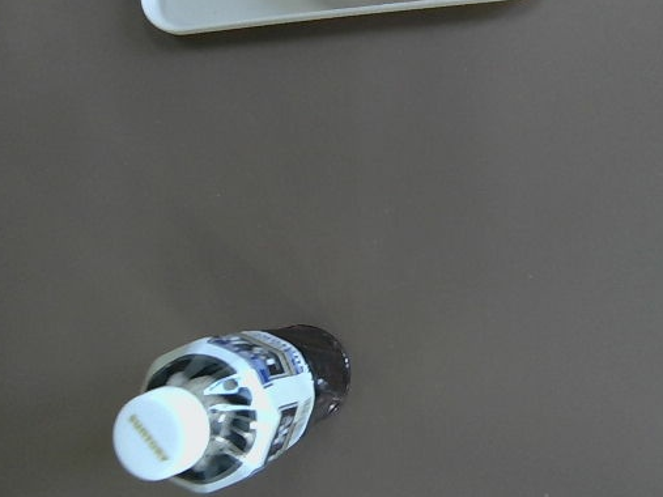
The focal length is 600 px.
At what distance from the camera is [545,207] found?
1.280 feet

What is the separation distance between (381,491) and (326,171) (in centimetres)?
21.6

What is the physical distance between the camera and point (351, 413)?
15.89 inches

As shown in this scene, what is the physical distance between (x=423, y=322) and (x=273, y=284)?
10.6cm

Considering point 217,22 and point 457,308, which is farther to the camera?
point 217,22

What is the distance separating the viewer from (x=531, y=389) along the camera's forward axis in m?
0.381

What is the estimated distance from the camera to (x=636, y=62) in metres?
0.386

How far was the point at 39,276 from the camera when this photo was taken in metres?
0.467

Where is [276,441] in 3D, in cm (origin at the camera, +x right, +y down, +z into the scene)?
(-2.5, 8.7, 27.5)

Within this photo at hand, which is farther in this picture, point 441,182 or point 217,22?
point 217,22

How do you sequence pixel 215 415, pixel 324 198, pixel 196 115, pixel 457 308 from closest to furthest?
pixel 215 415 → pixel 457 308 → pixel 324 198 → pixel 196 115

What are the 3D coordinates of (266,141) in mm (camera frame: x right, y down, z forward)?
(-48, -78, 437)

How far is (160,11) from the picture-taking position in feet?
1.522

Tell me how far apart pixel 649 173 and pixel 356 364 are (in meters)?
0.221

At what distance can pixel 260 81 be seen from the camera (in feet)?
1.453

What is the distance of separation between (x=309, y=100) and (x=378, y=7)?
0.080 metres

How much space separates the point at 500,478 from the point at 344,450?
9.9cm

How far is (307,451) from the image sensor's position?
0.407 metres

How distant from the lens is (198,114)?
17.78 inches

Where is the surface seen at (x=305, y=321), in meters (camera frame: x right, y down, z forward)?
(-0.018, 0.050, 0.417)

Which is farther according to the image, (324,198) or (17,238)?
(17,238)

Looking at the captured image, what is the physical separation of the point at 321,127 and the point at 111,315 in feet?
0.684

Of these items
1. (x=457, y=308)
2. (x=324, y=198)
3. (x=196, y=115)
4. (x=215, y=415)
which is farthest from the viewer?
(x=196, y=115)
